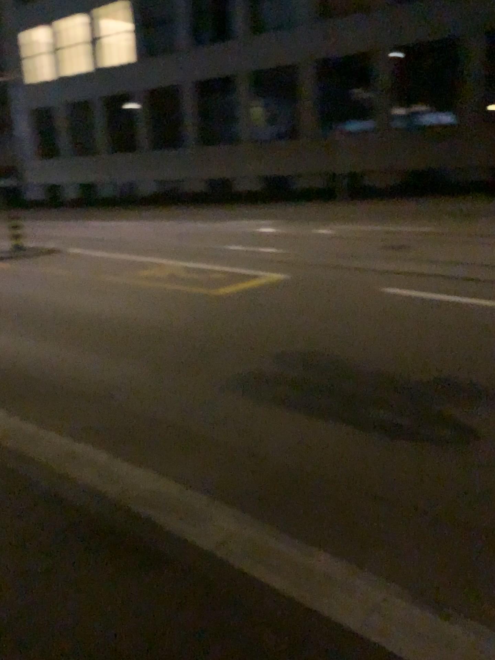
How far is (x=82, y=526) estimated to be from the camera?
2.59 meters

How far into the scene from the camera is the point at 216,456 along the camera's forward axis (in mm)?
3410

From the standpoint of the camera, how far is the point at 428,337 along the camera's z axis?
189 inches

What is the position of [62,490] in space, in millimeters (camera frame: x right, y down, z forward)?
(-972, 880, 2918)

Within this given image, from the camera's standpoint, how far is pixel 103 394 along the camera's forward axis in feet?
14.5

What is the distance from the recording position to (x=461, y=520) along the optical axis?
2.72m

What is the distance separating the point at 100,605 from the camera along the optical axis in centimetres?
208

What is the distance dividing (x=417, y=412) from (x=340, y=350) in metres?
1.16

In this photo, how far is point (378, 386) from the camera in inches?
161

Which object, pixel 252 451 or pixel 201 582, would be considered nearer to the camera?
pixel 201 582

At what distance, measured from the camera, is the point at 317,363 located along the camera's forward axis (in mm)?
4570

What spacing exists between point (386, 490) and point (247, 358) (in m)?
2.11

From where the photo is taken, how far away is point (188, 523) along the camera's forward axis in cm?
259

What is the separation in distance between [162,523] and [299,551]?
652 millimetres

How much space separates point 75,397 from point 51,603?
2.38m

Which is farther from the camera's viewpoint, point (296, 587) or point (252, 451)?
point (252, 451)

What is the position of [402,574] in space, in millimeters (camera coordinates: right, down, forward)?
(649, 1050, 2307)

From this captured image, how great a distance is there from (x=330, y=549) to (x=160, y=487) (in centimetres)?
94

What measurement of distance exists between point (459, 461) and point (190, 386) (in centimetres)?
215

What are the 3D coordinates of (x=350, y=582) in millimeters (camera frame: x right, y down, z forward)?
(414, 1032, 2199)
